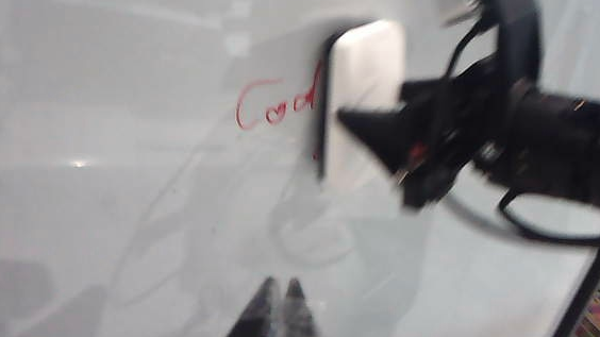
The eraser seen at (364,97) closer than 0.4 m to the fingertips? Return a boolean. true
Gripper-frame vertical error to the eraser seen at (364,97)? 0.089 m down
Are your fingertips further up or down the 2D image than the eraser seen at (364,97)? down
